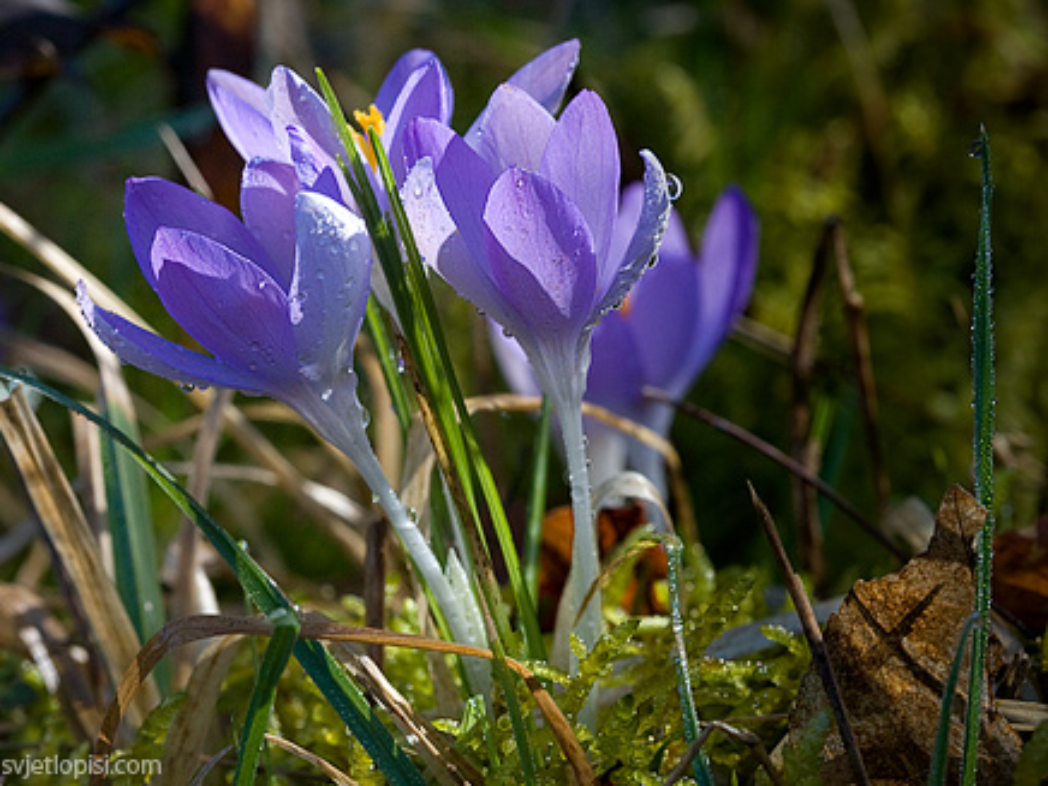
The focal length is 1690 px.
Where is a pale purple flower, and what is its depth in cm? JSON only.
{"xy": [537, 258], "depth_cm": 26.0}
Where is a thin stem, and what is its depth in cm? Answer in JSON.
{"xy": [979, 460], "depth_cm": 26.8}
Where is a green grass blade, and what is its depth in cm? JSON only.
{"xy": [443, 409], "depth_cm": 28.7}
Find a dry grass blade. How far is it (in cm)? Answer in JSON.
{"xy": [337, 638], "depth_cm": 27.5}
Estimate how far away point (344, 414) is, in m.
0.28
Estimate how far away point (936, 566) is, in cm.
28.7
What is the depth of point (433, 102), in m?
0.28
